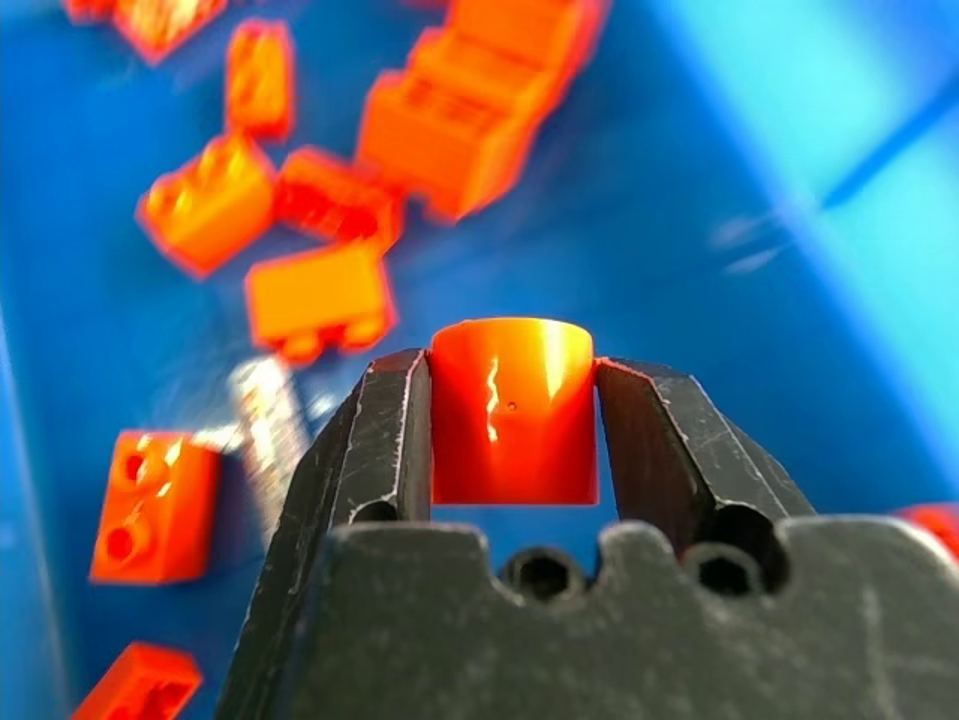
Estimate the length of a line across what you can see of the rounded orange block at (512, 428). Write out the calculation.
Physical size ~ 3.1 cm
Edge pixels: (509, 318), (515, 502)
Apparent size = sqrt((515 - 509)**2 + (502 - 318)**2) = 184 px
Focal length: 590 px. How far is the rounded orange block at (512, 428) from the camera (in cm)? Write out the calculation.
Distance = focal length * physical size / apparent size = 590 * 3.1 / 184 = 9.9 cm
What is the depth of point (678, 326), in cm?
14.5
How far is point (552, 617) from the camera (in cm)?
5.0
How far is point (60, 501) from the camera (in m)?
0.143
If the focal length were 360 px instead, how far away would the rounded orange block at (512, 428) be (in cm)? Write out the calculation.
Distance = focal length * physical size / apparent size = 360 * 3.1 / 184 = 6.1 cm
